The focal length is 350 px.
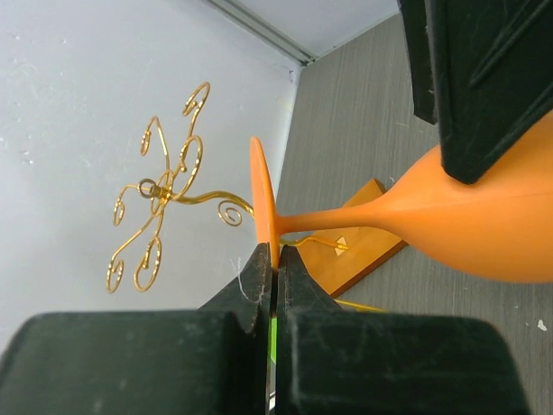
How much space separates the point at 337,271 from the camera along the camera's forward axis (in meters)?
0.556

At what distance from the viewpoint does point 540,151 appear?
0.122 m

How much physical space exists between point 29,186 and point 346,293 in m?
0.530

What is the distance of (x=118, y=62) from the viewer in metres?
0.649

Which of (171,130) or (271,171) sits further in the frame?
(271,171)

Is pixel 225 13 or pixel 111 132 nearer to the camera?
pixel 111 132

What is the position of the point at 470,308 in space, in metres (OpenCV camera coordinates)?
(0.225, 0.117, 0.402)

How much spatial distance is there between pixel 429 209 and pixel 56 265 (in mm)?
606

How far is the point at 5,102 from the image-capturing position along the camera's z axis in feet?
1.794

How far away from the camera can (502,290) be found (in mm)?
381

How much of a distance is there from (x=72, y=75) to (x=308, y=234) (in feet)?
1.618

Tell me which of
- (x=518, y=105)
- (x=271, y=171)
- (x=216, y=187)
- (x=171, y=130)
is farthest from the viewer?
(x=271, y=171)

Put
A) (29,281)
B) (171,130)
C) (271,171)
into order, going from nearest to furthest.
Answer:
1. (29,281)
2. (171,130)
3. (271,171)

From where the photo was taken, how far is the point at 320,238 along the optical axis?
0.604 meters

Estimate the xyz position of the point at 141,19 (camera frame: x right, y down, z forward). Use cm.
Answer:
(-26.0, -36.2, 67.9)

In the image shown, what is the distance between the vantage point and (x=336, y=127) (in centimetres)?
69.1

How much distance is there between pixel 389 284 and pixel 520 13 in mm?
441

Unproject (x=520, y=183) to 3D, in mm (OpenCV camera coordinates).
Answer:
(85, -8, 121)

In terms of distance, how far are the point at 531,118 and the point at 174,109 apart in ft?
2.227

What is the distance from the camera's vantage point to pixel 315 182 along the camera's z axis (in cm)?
69.8

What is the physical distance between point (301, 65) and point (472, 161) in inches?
33.50

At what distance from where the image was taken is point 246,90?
2.648 feet

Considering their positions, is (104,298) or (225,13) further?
(225,13)
